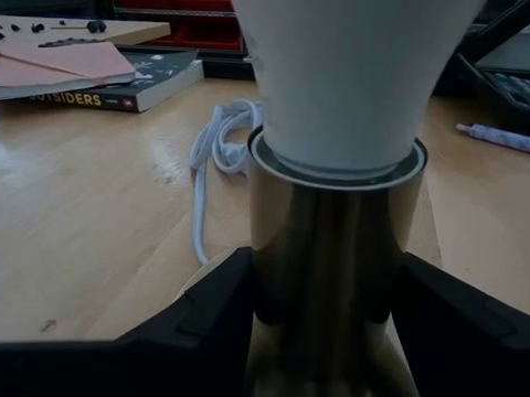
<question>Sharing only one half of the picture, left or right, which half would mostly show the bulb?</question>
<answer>Right.</answer>
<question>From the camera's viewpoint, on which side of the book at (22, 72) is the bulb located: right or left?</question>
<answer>Right.</answer>
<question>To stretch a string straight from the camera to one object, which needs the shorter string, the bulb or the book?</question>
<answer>The bulb.</answer>
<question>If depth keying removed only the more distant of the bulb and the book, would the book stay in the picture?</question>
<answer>No.</answer>
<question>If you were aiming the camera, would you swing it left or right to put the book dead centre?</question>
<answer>Left.</answer>
